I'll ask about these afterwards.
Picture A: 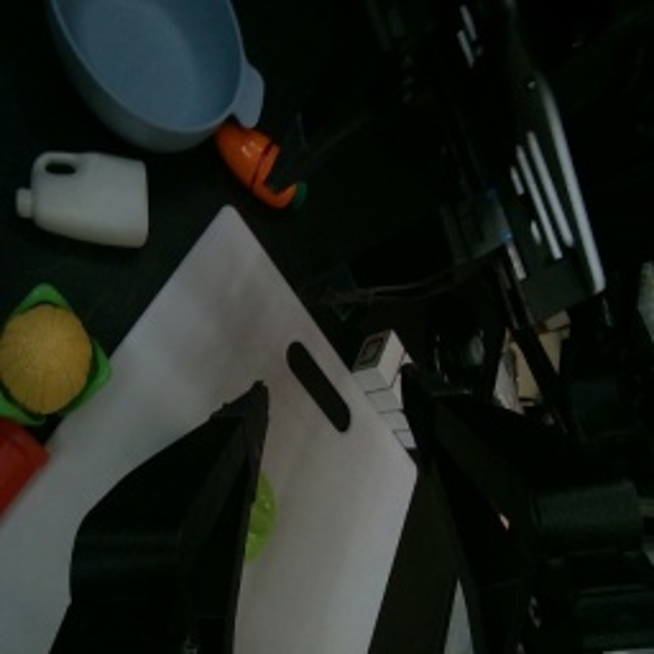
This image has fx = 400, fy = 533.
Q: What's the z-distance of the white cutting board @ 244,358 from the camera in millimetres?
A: 311 mm
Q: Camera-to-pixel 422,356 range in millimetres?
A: 482 mm
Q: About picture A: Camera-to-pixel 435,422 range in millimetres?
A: 116 mm
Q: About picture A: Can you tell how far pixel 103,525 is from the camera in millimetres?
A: 73 mm
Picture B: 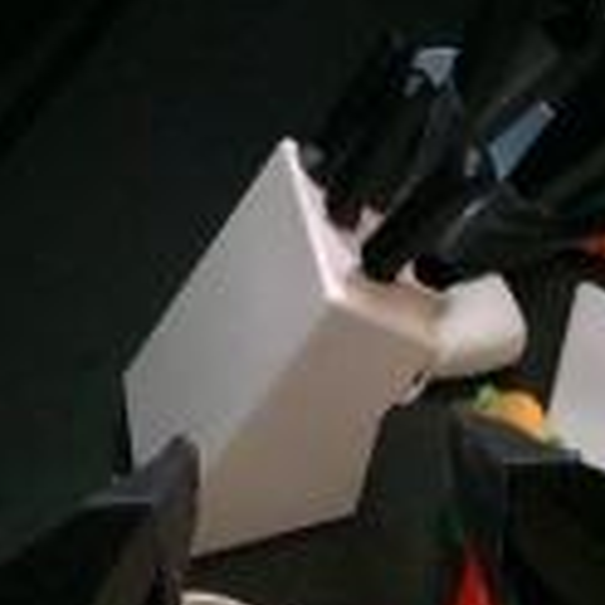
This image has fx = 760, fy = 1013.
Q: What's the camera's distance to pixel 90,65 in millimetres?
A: 530 mm
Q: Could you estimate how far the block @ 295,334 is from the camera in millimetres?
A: 290 mm
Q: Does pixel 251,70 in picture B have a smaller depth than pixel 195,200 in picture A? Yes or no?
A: No
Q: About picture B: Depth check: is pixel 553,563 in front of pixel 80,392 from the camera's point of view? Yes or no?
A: Yes
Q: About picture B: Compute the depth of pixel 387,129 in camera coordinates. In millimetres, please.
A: 285 mm
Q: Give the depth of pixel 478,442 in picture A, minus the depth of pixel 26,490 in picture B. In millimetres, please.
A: -278 mm
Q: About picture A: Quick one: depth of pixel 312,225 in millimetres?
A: 378 mm
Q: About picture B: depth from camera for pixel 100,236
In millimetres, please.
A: 456 mm
